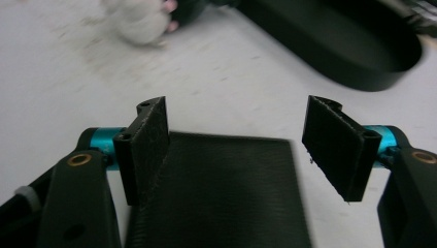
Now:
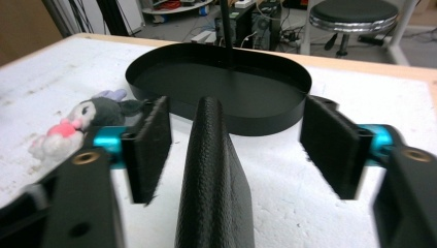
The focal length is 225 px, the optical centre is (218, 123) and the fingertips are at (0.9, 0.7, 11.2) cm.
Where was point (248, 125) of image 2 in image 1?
[342, 71]
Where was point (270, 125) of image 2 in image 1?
[363, 80]
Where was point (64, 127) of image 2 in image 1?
out of view
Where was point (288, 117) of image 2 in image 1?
[376, 80]
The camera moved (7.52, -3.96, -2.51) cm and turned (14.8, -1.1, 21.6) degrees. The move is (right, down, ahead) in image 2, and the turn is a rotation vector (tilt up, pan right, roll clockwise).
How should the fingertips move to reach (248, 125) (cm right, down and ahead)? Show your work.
Same point in image 1: (342, 71)
Lens distortion: small
With the camera's turn undone = (342, 71) rotated by (-14.8, 1.1, -21.6) degrees = (325, 88)
Parallax in x = 325 − 248 = 77 px
Pixels from centre = 325 − 218 = 107 px
Depth = (focal length × move right − pixels from centre × move ahead) ÷ parallax = (225 × 7.52 − 107 × (-2.51)) ÷ 77 = (1692 − (-268.57)) ÷ 77 = 1960.57 ÷ 77 = 25.5 cm
Right of the camera = (x − centre x) × depth ÷ focal length = (248 − 218) × 25.5 ÷ 225 = 3.4 cm
Down from the camera = (y − centre y) × depth ÷ focal length = (125 − 123) × 25.5 ÷ 225 = 0.2 cm
From the fingertips = (right, down, depth) − fingertips = (3.4, 0.2, 25.5) − (0.9, 0.7, 11.2) = (2.5, -0.5, 14.3) cm
Between the fingers? no
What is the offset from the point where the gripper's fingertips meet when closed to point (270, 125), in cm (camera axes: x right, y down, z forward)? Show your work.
Same point in image 1: (363, 80)
Lens distortion: small
With the camera's turn undone = (363, 80) rotated by (-14.8, 1.1, -21.6) degrees = (348, 88)
Parallax in x = 348 − 270 = 78 px
Pixels from centre = 348 − 218 = 130 px
Depth = (focal length × move right − pixels from centre × move ahead) ÷ parallax = (225 × 7.52 − 130 × (-2.51)) ÷ 78 = (1692 − (-326.3)) ÷ 78 = 2018.3 ÷ 78 = 25.9 cm
Right of the camera = (x − centre x) × depth ÷ focal length = (270 − 218) × 25.9 ÷ 225 = 6.0 cm
Down from the camera = (y − centre y) × depth ÷ focal length = (125 − 123) × 25.9 ÷ 225 = 0.2 cm
From the fingertips = (right, down, depth) − fingertips = (6.0, 0.2, 25.9) − (0.9, 0.7, 11.2) = (5.1, -0.5, 14.7) cm
Between the fingers? no
